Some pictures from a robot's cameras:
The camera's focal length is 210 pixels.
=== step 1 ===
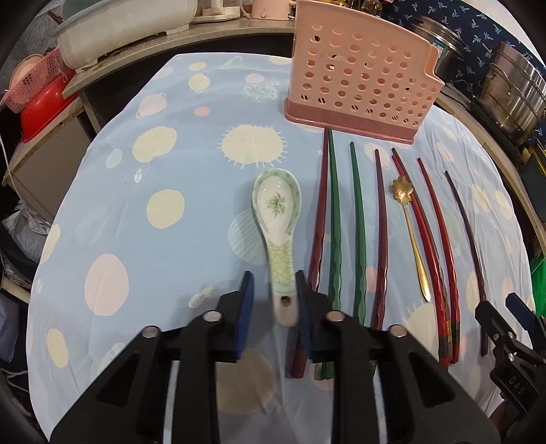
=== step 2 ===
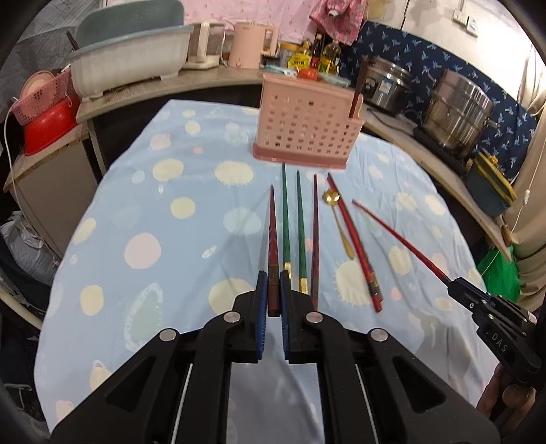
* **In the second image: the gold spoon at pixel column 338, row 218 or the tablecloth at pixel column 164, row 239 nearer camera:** The tablecloth
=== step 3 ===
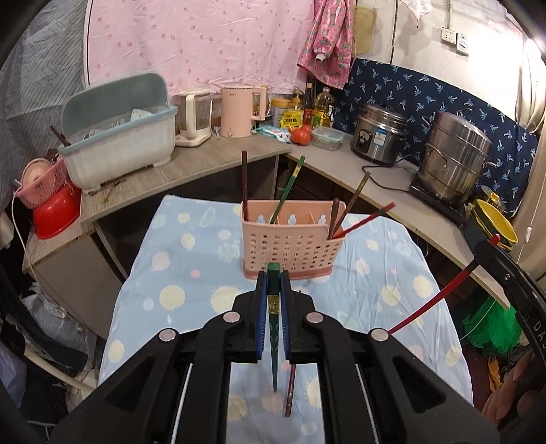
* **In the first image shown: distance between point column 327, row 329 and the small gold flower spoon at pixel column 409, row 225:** 0.15 m
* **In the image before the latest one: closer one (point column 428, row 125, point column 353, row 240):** Point column 353, row 240
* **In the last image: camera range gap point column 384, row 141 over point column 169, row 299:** 0.45 m
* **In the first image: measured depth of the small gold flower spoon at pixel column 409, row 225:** 0.17 m
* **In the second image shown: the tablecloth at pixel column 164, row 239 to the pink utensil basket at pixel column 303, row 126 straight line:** 0.27 m
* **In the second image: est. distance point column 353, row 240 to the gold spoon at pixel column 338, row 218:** 0.04 m
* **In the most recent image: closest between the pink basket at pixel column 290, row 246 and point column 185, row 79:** The pink basket at pixel column 290, row 246
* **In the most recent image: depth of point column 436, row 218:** 0.61 m
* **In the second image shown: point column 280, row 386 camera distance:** 0.14 m
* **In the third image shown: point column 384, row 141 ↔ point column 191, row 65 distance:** 0.90 m
